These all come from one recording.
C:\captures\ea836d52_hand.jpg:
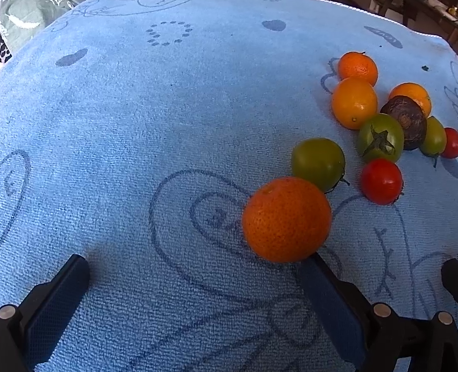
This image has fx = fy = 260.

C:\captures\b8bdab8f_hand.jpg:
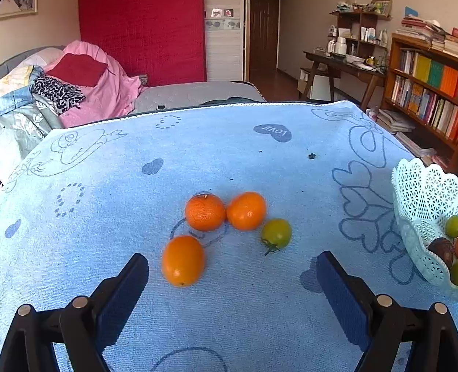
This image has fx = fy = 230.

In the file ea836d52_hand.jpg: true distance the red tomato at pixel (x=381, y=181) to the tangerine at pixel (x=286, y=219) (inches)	2.9
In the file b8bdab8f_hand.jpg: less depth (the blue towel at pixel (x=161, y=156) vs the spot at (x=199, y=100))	blue towel at pixel (x=161, y=156)
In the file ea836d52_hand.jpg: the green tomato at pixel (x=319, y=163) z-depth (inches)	5.0
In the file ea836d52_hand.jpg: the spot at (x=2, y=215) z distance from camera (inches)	4.3
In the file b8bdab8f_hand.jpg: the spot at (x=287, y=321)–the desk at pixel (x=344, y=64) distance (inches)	79.8
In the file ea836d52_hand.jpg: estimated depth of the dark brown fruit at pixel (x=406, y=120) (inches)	6.2
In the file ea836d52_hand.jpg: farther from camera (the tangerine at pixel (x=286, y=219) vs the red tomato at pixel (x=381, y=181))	red tomato
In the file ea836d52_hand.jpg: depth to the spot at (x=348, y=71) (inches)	7.7
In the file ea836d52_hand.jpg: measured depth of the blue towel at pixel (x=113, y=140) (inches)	5.8
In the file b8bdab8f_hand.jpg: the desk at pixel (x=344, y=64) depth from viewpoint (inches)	60.5
